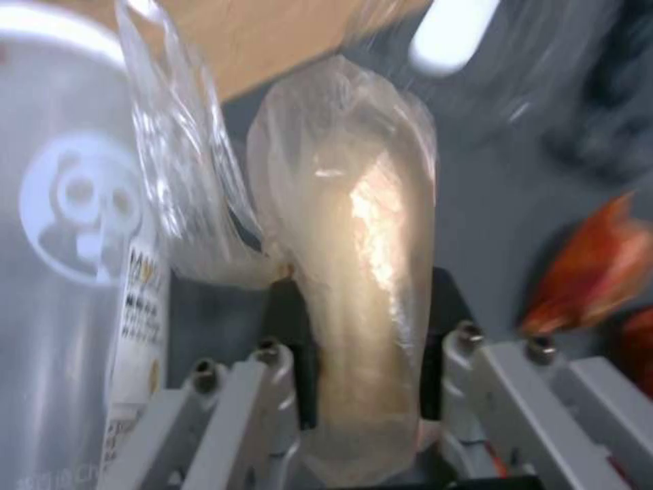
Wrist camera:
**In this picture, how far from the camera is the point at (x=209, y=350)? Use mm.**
163 millimetres

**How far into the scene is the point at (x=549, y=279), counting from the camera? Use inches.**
5.5 inches

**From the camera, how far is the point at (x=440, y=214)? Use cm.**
16.5 centimetres

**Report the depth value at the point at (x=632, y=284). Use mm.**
123 millimetres

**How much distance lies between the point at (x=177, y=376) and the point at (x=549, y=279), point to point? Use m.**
0.175 metres

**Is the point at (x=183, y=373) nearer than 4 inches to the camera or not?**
no

